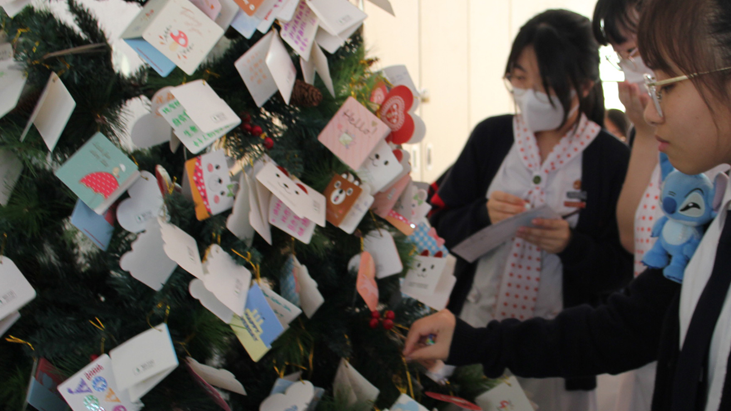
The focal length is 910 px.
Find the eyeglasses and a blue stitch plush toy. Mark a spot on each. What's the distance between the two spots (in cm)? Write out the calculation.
Eyeglasses: at (677, 79), depth ≈ 107.7 cm
Blue stitch plush toy: at (681, 220), depth ≈ 126.6 cm
Difference across the image ≈ 16.9 cm
Depth difference = 126.6 - 107.7 = 18.9 cm
Distance = √(difference across the image² + depth difference²) = √(16.9² + 18.9²) = 25.4 cm
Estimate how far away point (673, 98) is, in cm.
108.8
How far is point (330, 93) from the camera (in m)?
1.179
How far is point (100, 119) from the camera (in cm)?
111.5
